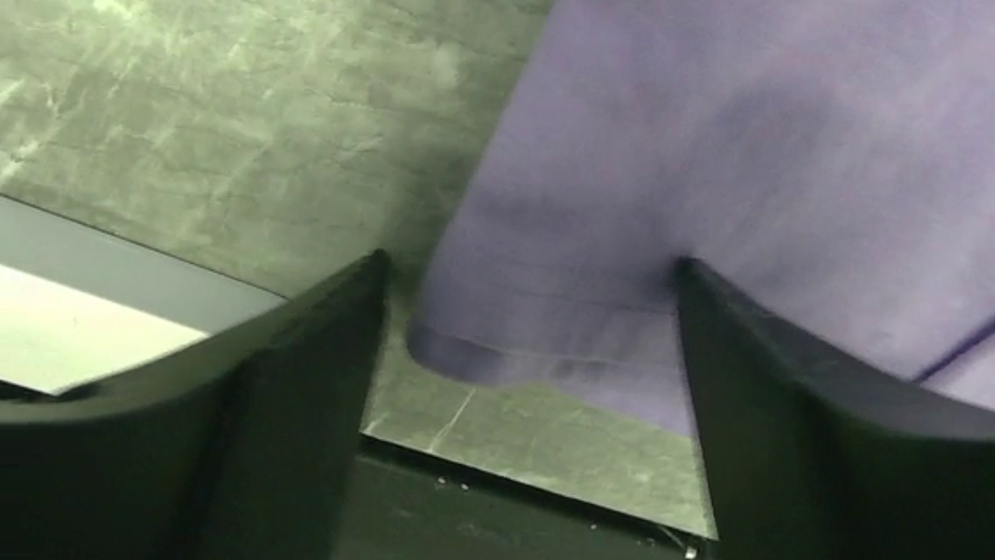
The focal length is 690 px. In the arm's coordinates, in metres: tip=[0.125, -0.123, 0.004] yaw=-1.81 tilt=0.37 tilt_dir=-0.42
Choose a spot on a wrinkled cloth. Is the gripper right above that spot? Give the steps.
Wrinkled cloth: pixel (822, 74)
Where the gripper would land: (529, 263)
Error right in the picture ≈ 0.056 m
Error up in the picture ≈ 0.045 m
Picture right, in the arm's axes = (cos(yaw), sin(yaw)) = (cos(-1.81), sin(-1.81)) = (-0.237, -0.972)
Picture up, in the arm's axes = (-sin(yaw), cos(yaw)) = (0.972, -0.237)
Move = error right × picture right + error up × picture up = 0.056 × (-0.237, -0.972) + 0.045 × (0.972, -0.237) = (0.030, -0.065) m
Goal = tip + move = (0.125, -0.123) + (0.030, -0.065) = (0.155, -0.188) m
Length of the move = √(0.030² + (-0.065)²) = 0.072 m
Lined up (within 0.02 m)? 0.072 ≥ 0.02, so no
